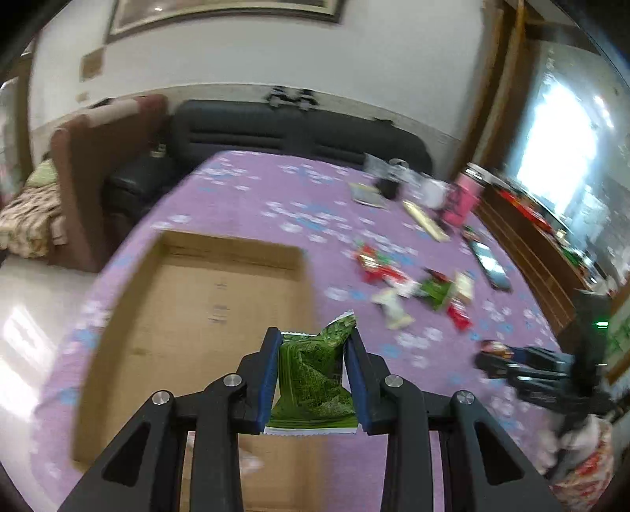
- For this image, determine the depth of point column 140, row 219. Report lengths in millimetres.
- 995 millimetres.
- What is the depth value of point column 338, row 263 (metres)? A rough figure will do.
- 0.36 metres.
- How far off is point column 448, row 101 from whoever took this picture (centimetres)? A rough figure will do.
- 128 centimetres.
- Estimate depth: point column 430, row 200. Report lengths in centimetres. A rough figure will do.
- 60 centimetres.
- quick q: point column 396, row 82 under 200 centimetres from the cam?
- Yes.
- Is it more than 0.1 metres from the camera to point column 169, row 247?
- Yes.
